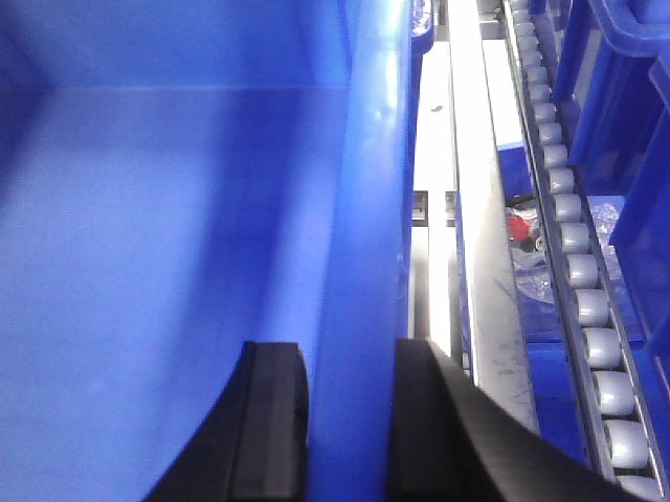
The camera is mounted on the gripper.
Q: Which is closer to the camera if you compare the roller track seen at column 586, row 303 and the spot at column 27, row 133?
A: The spot at column 27, row 133 is nearer the lens.
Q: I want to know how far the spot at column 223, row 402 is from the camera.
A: I'd say 9.0 centimeters.
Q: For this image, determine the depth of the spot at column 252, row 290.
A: 28.4 centimeters or so.
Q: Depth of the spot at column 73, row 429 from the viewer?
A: 25.8 centimeters from the camera.
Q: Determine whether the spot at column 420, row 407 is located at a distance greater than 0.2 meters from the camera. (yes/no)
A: no
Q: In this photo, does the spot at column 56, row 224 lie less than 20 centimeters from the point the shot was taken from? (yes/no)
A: no
